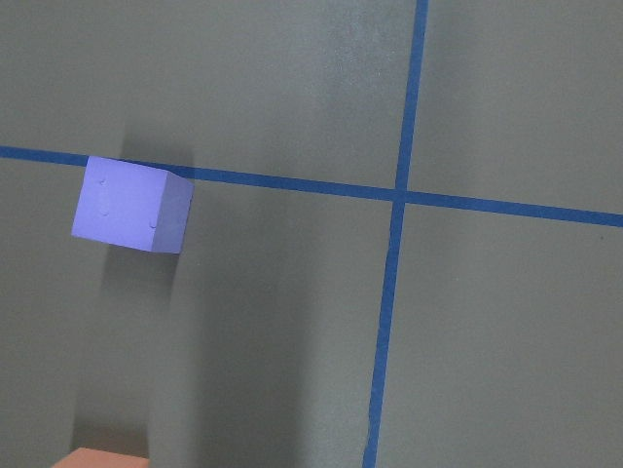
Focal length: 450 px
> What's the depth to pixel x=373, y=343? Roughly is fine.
37 centimetres, roughly.
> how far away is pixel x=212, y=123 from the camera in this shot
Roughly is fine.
39 centimetres or so.
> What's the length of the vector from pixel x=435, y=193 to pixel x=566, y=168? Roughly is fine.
About 11 centimetres apart.
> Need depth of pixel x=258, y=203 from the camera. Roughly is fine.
Roughly 38 centimetres.
